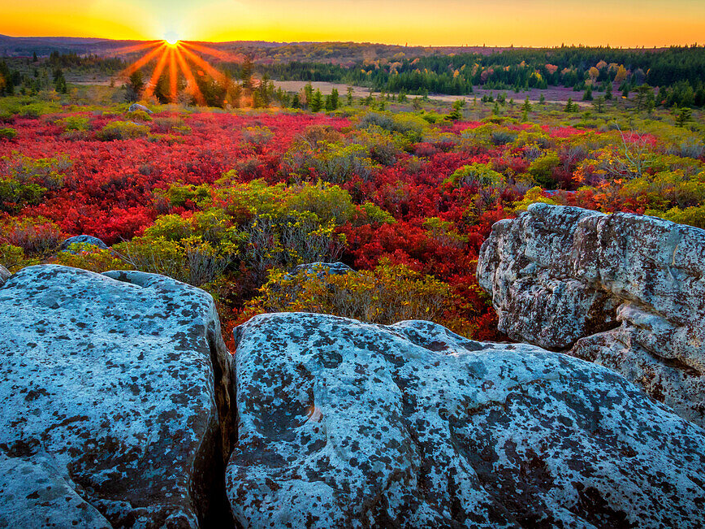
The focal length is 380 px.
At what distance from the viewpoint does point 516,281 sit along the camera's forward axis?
5868 mm

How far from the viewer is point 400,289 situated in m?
5.60

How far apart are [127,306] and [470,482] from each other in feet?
8.06

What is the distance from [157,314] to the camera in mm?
2667

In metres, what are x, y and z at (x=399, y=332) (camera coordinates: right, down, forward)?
(0.35, 0.51, 2.85)

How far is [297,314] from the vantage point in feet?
9.35

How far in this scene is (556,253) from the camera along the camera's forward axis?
17.7 ft

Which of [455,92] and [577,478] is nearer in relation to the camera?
[577,478]

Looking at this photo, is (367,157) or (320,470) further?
(367,157)

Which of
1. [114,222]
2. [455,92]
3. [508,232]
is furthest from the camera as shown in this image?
[455,92]

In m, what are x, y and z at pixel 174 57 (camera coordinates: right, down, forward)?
(-28.06, -32.62, 59.88)

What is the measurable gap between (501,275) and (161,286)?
201 inches

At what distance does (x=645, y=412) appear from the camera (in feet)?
7.32

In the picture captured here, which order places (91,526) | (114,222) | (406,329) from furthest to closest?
(114,222), (406,329), (91,526)

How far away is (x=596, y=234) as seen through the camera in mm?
4697

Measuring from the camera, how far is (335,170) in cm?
1262

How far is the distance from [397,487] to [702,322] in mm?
3634

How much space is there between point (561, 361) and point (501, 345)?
399 millimetres

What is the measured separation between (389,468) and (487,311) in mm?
5324

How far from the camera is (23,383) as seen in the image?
75.9 inches

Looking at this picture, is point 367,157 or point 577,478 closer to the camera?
point 577,478

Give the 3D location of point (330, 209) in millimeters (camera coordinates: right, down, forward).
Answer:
(-537, -1335, 9186)

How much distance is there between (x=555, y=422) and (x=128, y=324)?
2.73m
